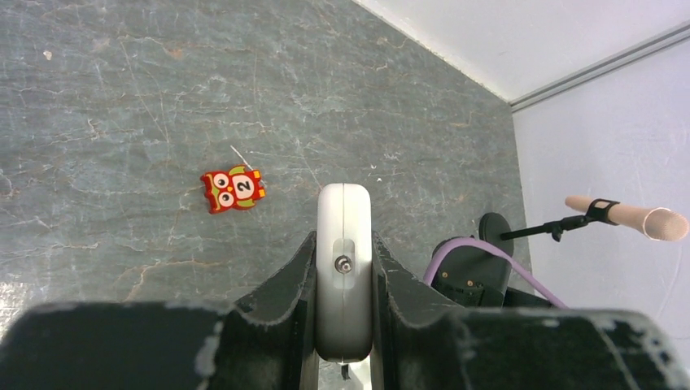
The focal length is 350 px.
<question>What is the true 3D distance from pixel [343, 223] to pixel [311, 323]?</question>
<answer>3.1 centimetres.</answer>
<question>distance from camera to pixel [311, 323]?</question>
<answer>10.1 centimetres.</answer>
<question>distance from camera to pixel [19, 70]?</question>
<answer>33.9 centimetres.</answer>
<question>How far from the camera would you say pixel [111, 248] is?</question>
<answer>35.2 centimetres.</answer>
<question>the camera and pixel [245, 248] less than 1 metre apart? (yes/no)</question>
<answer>Yes.</answer>
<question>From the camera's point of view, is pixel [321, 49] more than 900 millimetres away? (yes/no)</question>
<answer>No.</answer>
